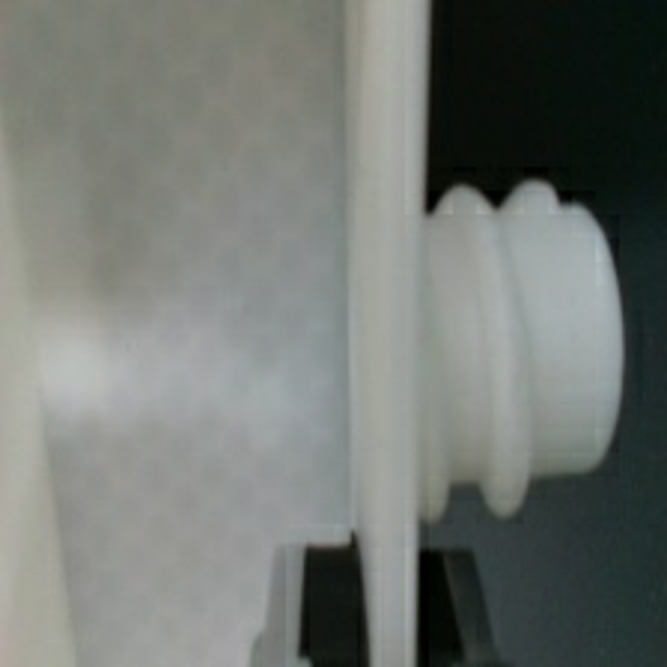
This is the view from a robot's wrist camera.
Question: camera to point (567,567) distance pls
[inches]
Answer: 5.3 inches

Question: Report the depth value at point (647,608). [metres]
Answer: 0.139 metres

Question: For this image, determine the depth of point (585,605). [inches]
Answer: 5.4 inches

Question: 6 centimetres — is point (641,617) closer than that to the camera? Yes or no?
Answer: No

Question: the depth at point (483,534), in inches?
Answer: 5.1 inches

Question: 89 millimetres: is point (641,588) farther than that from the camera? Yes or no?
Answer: Yes

